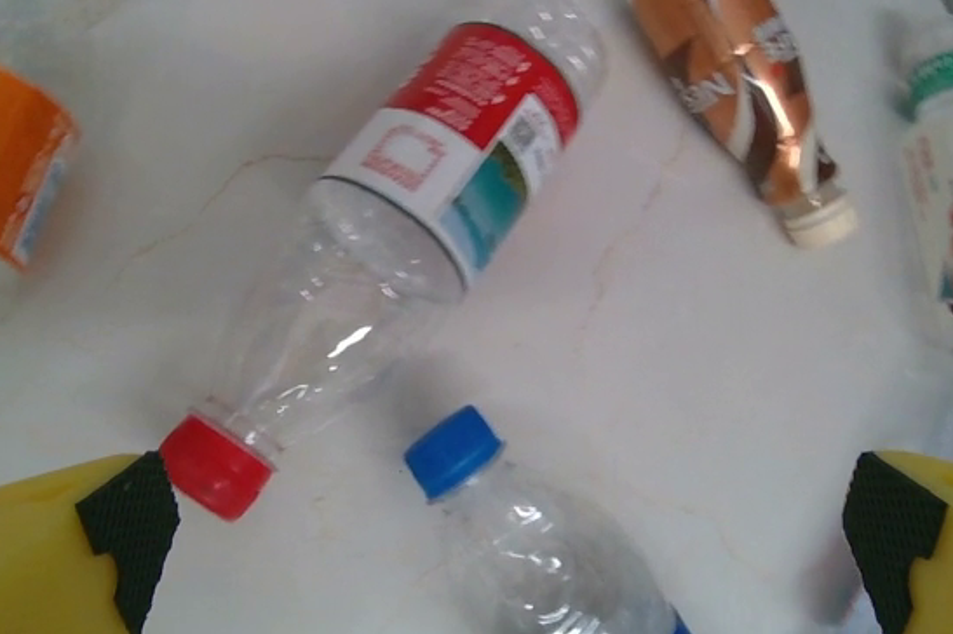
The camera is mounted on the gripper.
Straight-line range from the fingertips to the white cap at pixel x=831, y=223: 0.290 m.
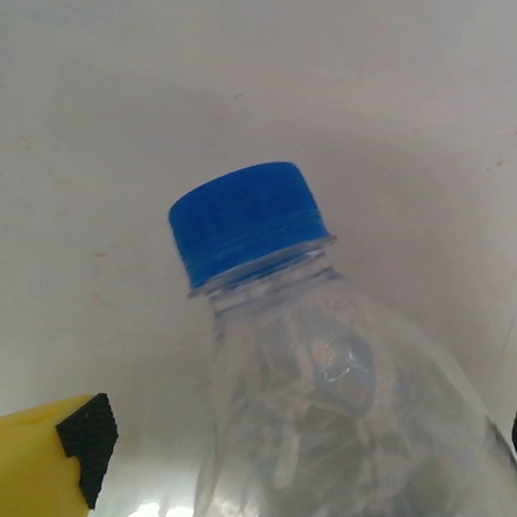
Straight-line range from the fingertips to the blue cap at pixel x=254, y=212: 0.047 m.
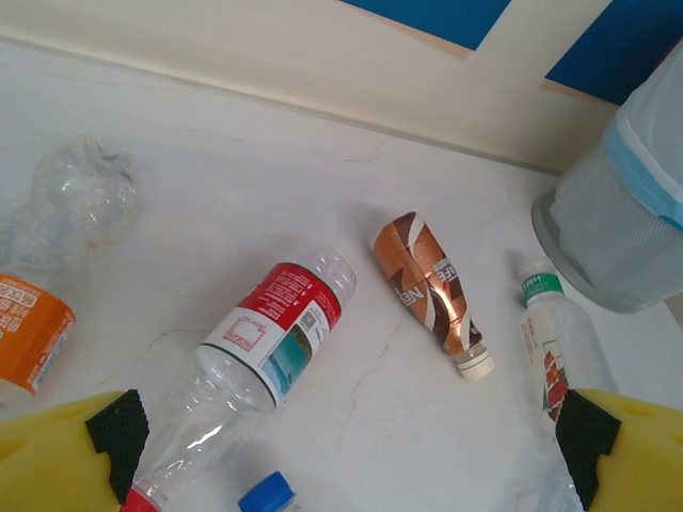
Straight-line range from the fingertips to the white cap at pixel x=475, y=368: 0.316 m.
